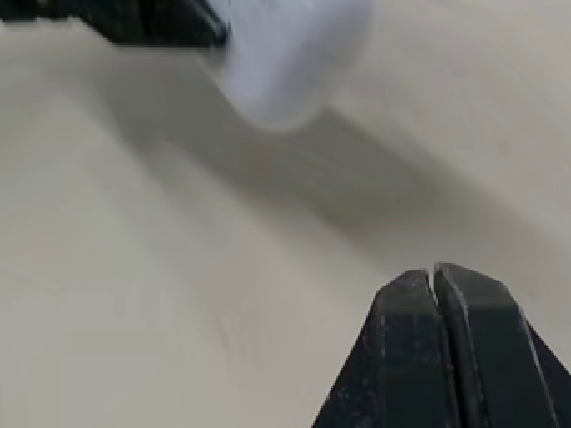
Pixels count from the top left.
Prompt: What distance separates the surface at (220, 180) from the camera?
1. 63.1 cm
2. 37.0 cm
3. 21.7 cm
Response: 3

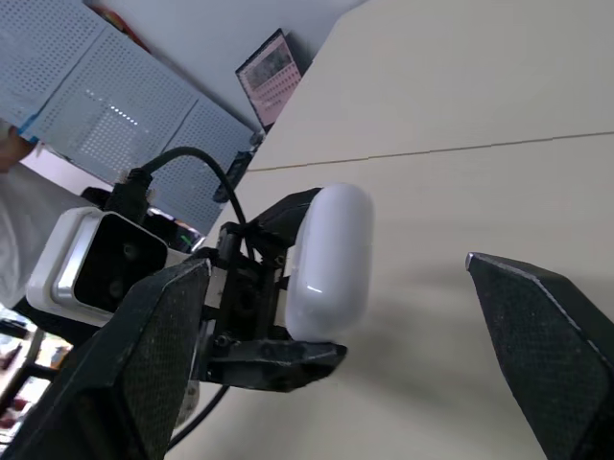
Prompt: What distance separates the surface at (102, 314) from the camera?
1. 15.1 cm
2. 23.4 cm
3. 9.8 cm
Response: 1

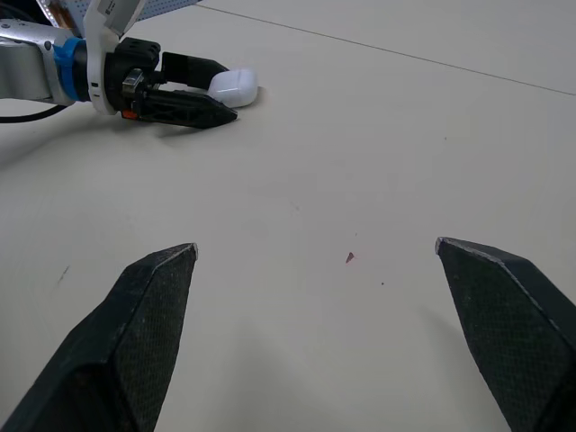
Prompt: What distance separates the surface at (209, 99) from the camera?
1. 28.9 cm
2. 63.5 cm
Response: 1

